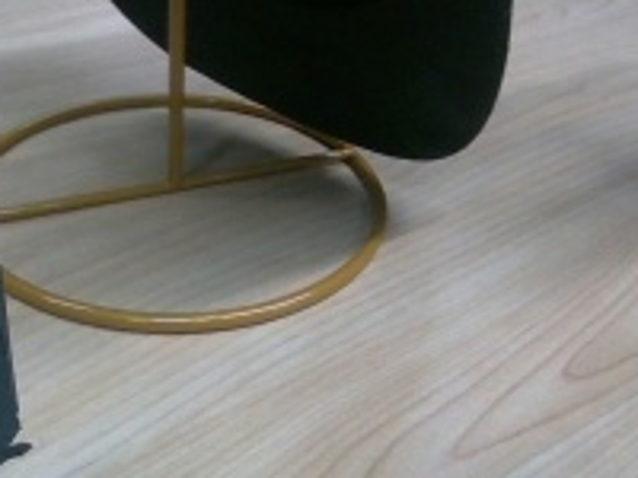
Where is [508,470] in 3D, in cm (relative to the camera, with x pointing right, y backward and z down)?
(4.8, -17.7, 5.9)

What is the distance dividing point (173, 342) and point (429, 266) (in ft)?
0.311

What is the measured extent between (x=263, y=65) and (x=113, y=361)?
0.373ft

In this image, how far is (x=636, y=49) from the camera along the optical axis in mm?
467

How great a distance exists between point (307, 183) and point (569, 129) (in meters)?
0.150

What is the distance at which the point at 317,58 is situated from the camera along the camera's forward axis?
221mm

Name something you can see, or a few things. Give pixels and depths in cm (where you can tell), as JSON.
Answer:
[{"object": "black cap", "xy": [349, 17], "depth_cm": 19.8}, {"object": "gold wire stand", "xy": [173, 323]}]

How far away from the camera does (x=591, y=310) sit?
0.234 m

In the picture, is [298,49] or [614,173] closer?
[298,49]

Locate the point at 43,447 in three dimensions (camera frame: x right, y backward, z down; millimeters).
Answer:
(-68, -165, 52)

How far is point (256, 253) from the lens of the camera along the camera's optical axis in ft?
0.783

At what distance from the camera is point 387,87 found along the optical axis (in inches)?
8.41

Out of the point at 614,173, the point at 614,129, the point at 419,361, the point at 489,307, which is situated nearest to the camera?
the point at 419,361

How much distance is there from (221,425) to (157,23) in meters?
0.162

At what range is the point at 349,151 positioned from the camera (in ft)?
0.973

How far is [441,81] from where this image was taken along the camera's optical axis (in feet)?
0.680

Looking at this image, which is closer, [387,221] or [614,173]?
[387,221]

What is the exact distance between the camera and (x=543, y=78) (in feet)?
1.338
